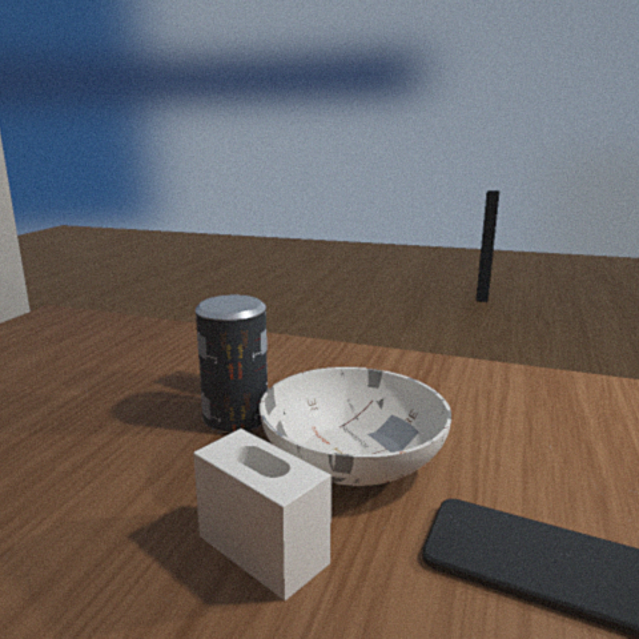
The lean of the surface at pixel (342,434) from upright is 89°.
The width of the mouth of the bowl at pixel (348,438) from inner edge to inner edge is 15.3 cm.
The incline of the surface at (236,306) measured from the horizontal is 1°.
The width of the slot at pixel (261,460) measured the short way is 2.2 cm.
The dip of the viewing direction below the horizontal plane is 19°.
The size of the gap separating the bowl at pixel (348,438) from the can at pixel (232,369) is 1.9 cm.
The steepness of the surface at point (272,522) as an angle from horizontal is 90°.
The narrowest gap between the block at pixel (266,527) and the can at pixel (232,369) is 10.8 cm.
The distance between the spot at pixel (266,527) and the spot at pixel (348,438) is 18.7 cm.
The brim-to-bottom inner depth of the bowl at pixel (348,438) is 4.7 cm.
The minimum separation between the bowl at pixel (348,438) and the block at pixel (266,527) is 3.0 cm.
